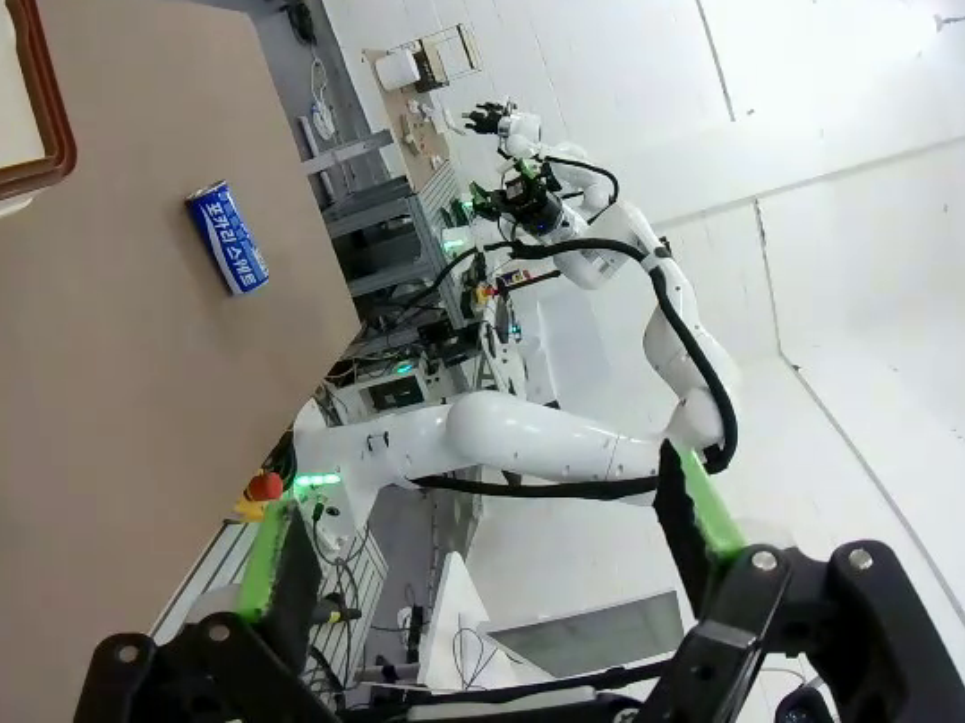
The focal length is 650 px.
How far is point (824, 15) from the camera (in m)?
3.421
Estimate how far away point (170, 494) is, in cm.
56.4
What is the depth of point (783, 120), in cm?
378.8
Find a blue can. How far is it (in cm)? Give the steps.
Location: (212, 204)
Edges: (209, 248), (248, 229)
Span in pixels = sqrt((248 - 209)^2 + (248 - 229)^2) = 43 px
Real span: about 5.1 cm
Depth = focal length * real span / span in pixels = 650 * 5.1 / 43 = 77.1 cm
